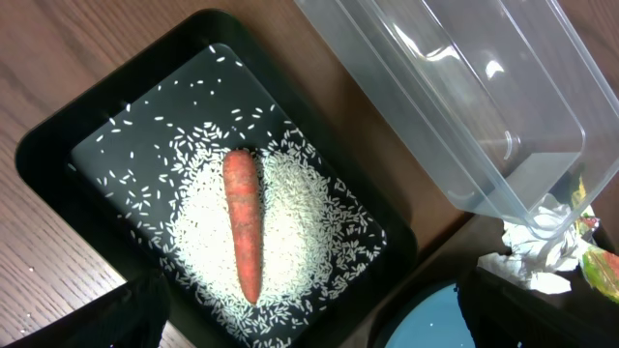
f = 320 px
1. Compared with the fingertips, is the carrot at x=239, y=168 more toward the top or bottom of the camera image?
top
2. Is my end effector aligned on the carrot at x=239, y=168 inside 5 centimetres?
no
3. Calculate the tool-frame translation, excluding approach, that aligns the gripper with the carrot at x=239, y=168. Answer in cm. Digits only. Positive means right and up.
-5.8, -3.5
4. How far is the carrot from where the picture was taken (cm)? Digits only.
25.3
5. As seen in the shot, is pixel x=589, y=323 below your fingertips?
yes
